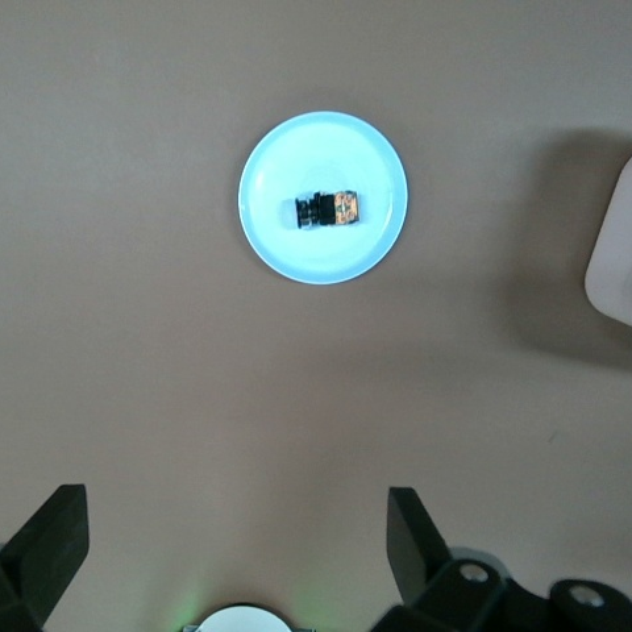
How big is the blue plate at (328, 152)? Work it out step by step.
Physical size ≈ 18.6 cm
Opposite edges: (323, 112), (323, 283)
Size in the image = 283 - 112 = 171 px
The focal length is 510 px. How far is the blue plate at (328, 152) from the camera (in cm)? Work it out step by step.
Distance = focal length × physical size / size in the image = 510 × 18.6 / 171 = 55.5 cm
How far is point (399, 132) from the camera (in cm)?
56.3
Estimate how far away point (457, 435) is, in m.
0.64
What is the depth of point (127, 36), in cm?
54.9
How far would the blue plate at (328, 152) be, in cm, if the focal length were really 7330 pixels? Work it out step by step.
Distance = focal length × physical size / size in the image = 7330 × 18.6 / 171 = 797.3 cm
